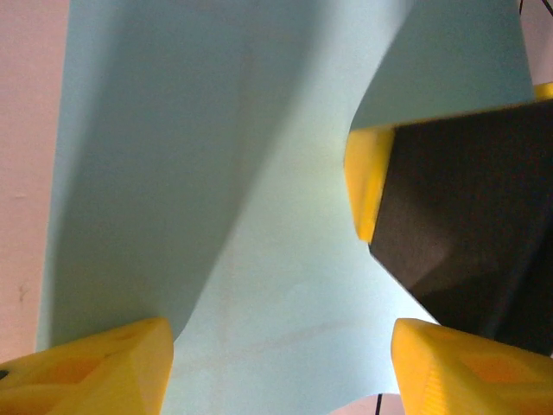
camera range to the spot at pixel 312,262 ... 128 millimetres
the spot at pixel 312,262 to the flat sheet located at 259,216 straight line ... 32 millimetres
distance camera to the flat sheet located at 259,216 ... 109 millimetres
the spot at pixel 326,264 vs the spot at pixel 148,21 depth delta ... 54 millimetres
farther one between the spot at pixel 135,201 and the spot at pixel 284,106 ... the spot at pixel 284,106
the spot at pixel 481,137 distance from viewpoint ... 70 millimetres
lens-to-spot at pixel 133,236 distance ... 85 millimetres
